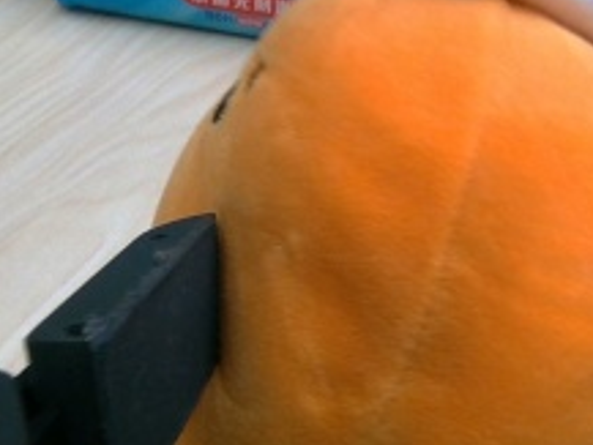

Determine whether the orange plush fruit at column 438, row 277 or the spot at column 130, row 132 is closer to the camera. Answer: the orange plush fruit at column 438, row 277
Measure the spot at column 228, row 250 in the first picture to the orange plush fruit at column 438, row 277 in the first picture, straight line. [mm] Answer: around 33 millimetres
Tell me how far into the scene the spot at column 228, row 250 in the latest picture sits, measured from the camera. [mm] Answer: around 90 millimetres
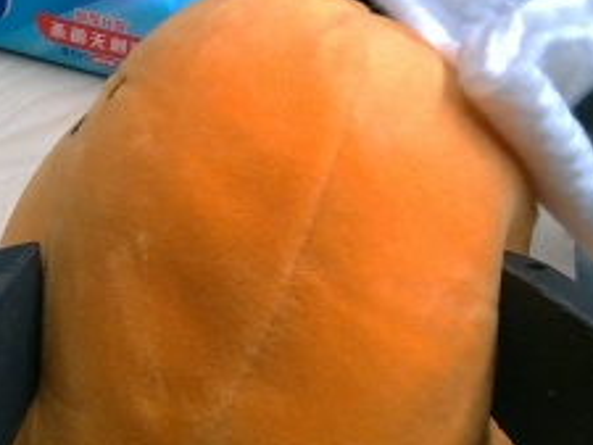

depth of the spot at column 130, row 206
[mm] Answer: around 74 millimetres
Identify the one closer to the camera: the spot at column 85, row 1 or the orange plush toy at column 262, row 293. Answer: the orange plush toy at column 262, row 293
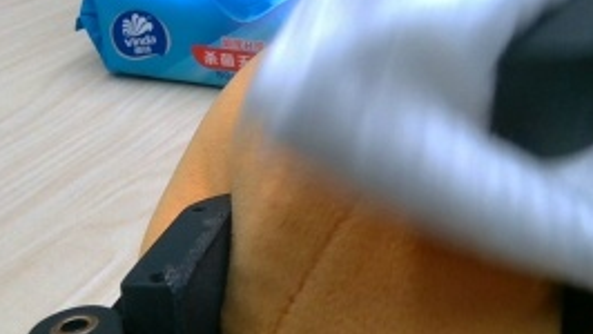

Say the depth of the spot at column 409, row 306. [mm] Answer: around 71 millimetres
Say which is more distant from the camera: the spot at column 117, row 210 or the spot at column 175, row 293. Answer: the spot at column 117, row 210
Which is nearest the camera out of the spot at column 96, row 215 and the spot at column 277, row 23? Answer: the spot at column 96, row 215
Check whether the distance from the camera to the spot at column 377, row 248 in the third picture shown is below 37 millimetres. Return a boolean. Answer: false
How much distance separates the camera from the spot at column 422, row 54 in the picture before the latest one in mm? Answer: around 106 millimetres
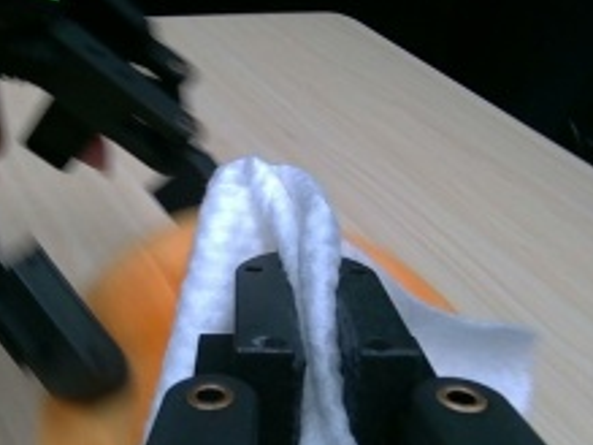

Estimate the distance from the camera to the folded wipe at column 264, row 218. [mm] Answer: around 119 millimetres
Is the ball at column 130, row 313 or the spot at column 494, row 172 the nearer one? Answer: the ball at column 130, row 313
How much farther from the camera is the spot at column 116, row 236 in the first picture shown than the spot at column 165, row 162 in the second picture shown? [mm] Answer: 149 millimetres
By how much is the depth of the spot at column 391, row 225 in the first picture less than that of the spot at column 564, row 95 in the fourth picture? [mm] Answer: 1550 millimetres
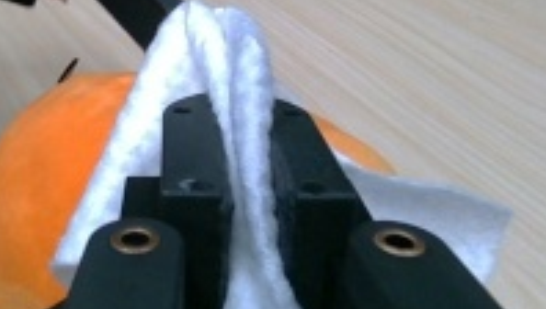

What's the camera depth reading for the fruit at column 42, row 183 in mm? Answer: around 113 millimetres
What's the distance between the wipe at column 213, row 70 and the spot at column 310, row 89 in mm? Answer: around 227 millimetres
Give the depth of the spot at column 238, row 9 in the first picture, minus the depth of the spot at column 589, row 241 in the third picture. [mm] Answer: 219 millimetres
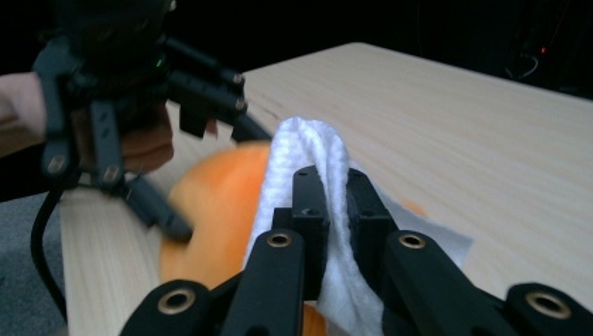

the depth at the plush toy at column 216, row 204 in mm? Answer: around 138 millimetres
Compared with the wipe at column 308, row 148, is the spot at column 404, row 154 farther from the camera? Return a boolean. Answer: true
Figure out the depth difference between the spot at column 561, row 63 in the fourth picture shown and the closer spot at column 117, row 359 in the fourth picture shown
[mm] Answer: around 1486 millimetres
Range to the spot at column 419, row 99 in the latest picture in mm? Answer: around 439 millimetres
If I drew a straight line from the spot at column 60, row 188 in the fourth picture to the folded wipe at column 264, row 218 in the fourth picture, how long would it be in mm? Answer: around 254 millimetres
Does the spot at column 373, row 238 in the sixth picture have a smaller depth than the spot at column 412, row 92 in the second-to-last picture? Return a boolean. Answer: true
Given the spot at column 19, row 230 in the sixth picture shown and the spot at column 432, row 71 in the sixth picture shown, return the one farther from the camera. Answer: the spot at column 19, row 230 in the sixth picture shown
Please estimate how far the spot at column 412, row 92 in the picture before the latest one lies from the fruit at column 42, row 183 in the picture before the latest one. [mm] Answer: around 265 millimetres
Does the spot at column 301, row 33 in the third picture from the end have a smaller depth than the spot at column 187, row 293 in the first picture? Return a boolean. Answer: false
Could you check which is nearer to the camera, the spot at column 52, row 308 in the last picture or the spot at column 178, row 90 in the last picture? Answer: the spot at column 178, row 90 in the last picture
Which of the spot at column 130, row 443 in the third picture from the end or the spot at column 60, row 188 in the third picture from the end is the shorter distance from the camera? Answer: the spot at column 130, row 443 in the third picture from the end
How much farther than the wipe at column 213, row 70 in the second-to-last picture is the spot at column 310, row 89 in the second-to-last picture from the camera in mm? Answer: around 224 millimetres
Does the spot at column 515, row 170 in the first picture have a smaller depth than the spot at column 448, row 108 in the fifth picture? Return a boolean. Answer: true
